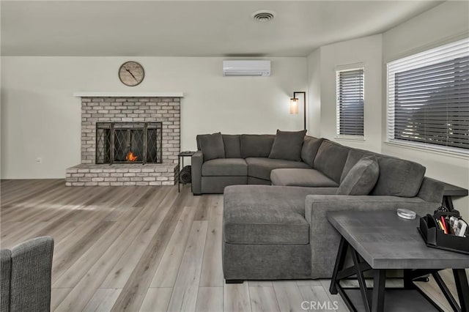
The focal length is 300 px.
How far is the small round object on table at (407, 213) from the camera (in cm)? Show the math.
Edges: (396, 212), (416, 216)
Actual size ≈ 13.0 cm
Size in pixels = sqrt((416 - 396)^2 + (216 - 212)^2) = 20 px
Distance from the camera = focal length * actual size / size in pixels = 300 * 13.0 / 20 = 195.0 cm
